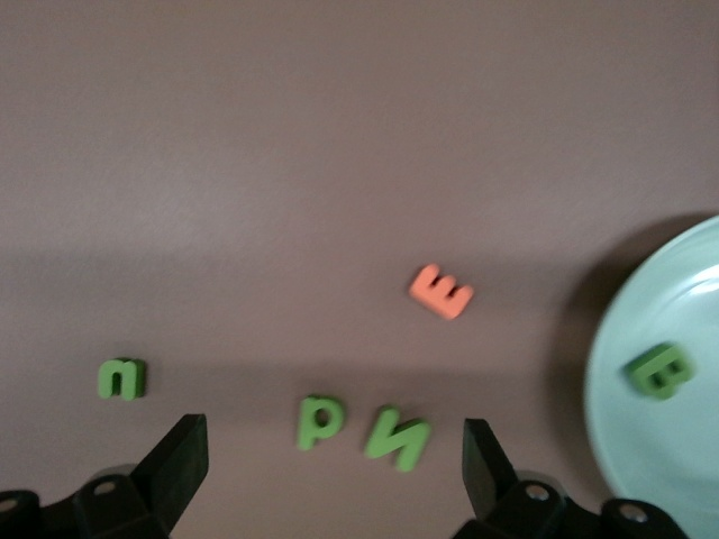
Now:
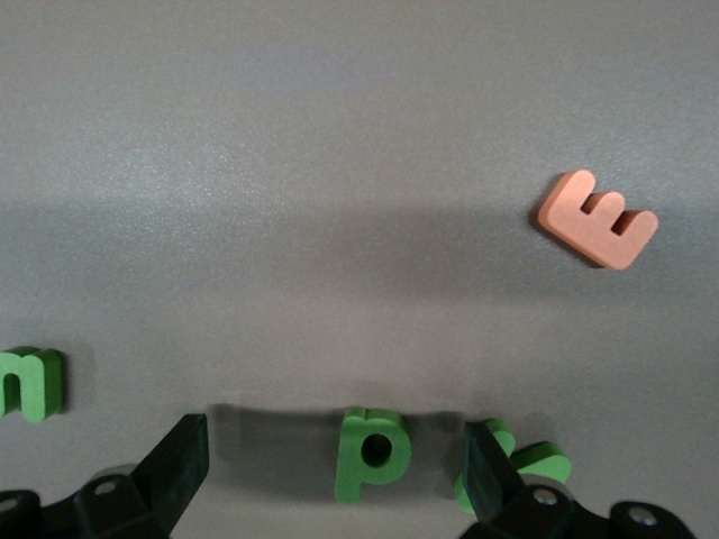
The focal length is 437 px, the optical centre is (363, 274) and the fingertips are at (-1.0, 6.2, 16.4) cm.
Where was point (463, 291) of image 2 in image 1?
[370, 328]
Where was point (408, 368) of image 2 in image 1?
[341, 371]
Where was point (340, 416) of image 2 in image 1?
[303, 398]
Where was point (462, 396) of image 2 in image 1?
[370, 389]
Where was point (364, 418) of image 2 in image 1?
[316, 398]
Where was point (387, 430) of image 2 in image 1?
[328, 406]
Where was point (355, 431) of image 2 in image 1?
[310, 406]
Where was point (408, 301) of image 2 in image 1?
[342, 333]
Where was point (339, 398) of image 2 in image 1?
[303, 387]
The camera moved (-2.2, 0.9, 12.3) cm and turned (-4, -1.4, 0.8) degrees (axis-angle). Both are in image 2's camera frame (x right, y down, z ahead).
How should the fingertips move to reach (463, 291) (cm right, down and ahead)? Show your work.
Same point in image 1: (370, 328)
Lens distortion: small
Without the rotation = (370, 328) rotated by (4, 1.4, -0.8) degrees = (381, 297)
Disparity in x = 381 − 463 = -82 px
Pixels from centre = 381 − 363 = 18 px
Depth = (focal length × move right − pixels from centre × move ahead) / disparity = (437 × (-2.2) − 18 × 12.3) / (-82) = (-961.4 − 221.4) / (-82) = -1182.8 / (-82) = 14.4 cm
Right of the camera = (x − centre x) × depth / focal length = (463 − 363) × 14.4 / 437 = 3.3 cm
Down from the camera = (y − centre y) × depth / focal length = (291 − 274) × 14.4 / 437 = 0.6 cm
From the fingertips = (right, down, depth) − fingertips = (3.3, 0.6, 14.4) − (-1.0, 6.2, 16.4) = (4.3, -5.6, -2.0) cm
If I closed now, would that point be between the fingertips? no
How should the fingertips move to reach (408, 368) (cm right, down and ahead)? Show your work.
Same point in image 1: (341, 371)
Lens distortion: small
Without the rotation = (341, 371) rotated by (4, 1.4, -0.8) degrees = (353, 340)
Disparity in x = 353 − 408 = -55 px
Pixels from centre = 353 − 363 = -10 px
Depth = (focal length × move right − pixels from centre × move ahead) / disparity = (437 × (-2.2) − (-10) × 12.3) / (-55) = (-961.4 − (-123)) / (-55) = -838.4 / (-55) = 15.2 cm
Right of the camera = (x − centre x) × depth / focal length = (408 − 363) × 15.2 / 437 = 1.6 cm
Down from the camera = (y − centre y) × depth / focal length = (368 − 274) × 15.2 / 437 = 3.3 cm
From the fingertips = (right, down, depth) − fingertips = (1.6, 3.3, 15.2) − (-1.0, 6.2, 16.4) = (2.6, -2.9, -1.2) cm
If I closed now, would that point be between the fingertips? no
